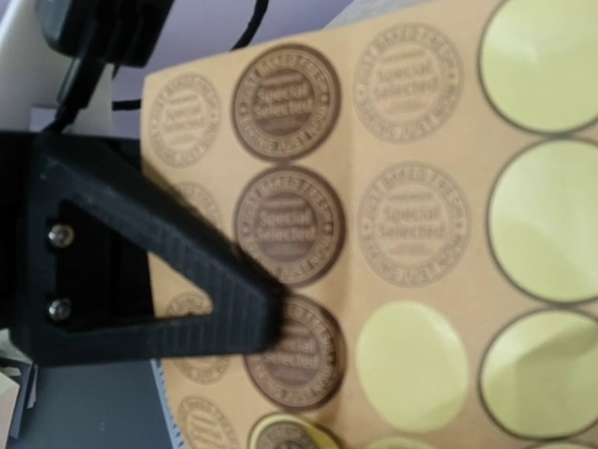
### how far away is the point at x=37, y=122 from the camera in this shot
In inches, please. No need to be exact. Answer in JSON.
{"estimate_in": 6}

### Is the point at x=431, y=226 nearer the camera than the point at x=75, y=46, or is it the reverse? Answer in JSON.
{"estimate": "point at x=431, y=226"}

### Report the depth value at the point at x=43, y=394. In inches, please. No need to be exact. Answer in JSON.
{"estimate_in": 25}

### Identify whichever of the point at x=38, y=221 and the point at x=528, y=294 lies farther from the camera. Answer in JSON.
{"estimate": "point at x=38, y=221"}

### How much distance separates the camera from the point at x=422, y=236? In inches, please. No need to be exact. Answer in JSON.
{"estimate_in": 3}

